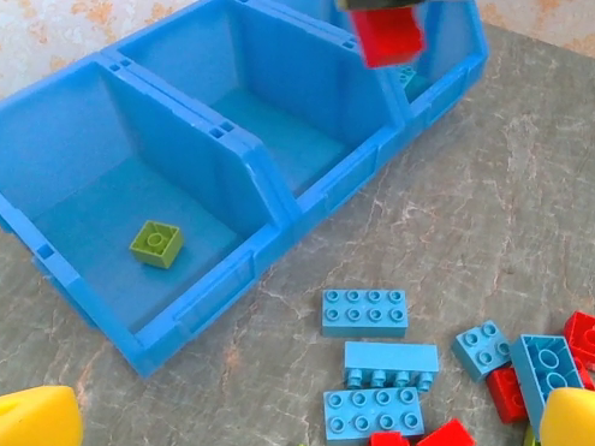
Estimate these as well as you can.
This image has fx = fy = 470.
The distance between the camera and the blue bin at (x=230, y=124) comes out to 0.355 meters.
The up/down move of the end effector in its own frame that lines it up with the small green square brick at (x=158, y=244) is 0.109 meters down.
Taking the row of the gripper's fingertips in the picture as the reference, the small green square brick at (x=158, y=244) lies above it.
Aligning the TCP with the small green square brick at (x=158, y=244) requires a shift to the left.
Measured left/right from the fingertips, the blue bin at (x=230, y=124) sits 0.060 meters left.
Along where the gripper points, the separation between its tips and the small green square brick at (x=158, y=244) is 0.283 meters.
